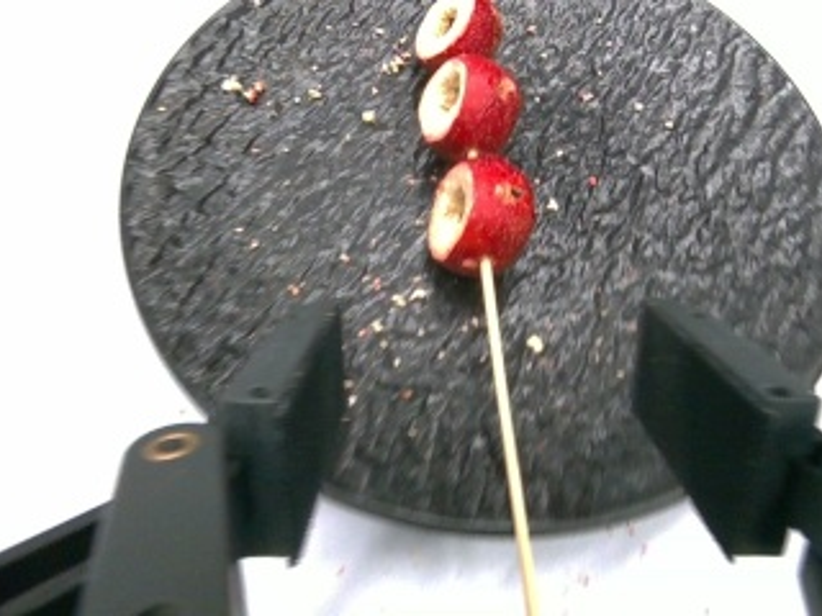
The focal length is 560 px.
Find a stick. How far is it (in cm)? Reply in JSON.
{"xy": [517, 494], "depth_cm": 12.0}
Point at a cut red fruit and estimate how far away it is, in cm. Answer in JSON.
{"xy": [481, 209], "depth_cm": 14.5}
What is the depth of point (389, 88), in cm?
18.7
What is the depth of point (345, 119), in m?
0.181
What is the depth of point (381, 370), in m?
0.144
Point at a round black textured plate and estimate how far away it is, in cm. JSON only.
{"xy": [671, 147], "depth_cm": 18.0}
